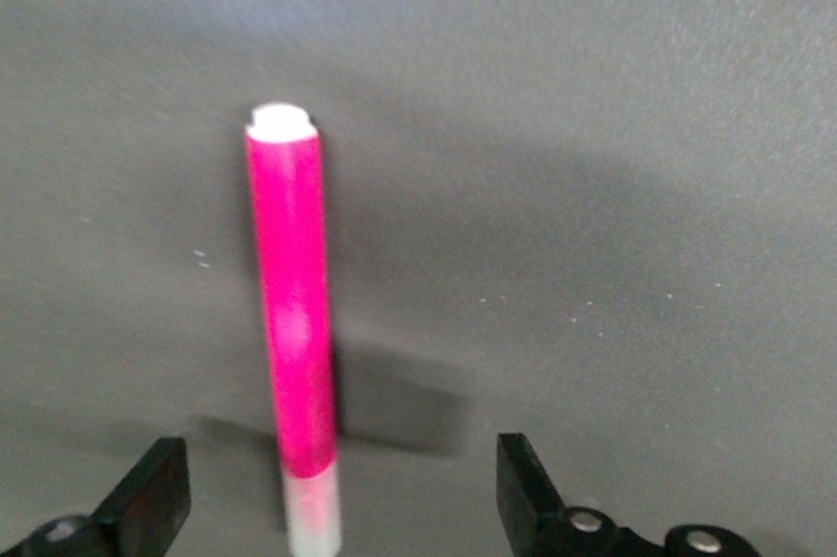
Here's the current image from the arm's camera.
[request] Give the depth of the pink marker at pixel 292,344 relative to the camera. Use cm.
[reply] 14.2 cm
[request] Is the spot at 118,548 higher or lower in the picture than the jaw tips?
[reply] lower
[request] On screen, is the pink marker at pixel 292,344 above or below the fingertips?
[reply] above
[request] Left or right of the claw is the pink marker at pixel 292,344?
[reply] left
